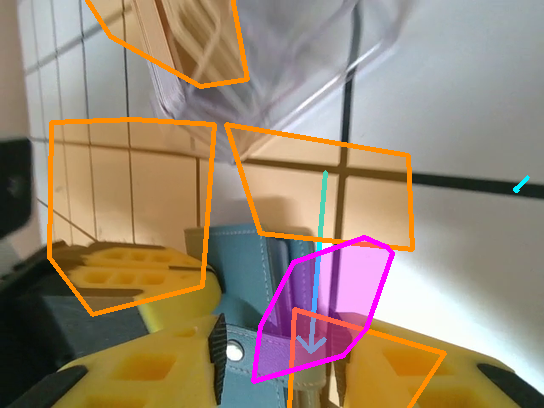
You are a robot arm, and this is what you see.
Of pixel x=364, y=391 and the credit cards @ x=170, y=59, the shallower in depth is pixel x=364, y=391.
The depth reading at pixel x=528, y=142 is 9cm.
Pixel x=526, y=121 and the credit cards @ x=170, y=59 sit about 10cm from each other.
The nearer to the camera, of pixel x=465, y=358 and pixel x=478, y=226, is pixel x=465, y=358.
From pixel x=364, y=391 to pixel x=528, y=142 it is 7cm.
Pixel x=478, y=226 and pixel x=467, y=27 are 6cm apart.
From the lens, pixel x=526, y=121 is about 9cm away.
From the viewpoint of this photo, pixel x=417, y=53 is 10cm away.
